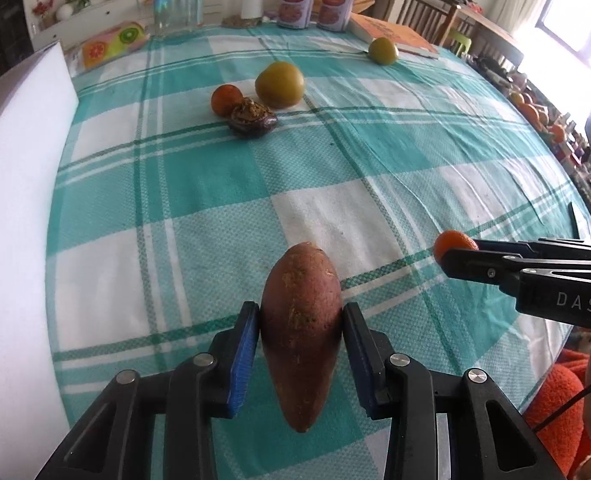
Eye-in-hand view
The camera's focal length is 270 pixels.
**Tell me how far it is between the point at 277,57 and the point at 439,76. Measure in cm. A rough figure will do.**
Approximately 33 centimeters.

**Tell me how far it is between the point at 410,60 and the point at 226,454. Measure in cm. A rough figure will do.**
Approximately 63 centimeters.

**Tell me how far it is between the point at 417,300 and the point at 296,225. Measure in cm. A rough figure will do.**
Approximately 10 centimeters.

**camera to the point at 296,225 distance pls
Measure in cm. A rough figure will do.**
The point at 296,225 sits about 19 centimeters away.

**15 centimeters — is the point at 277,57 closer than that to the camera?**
No

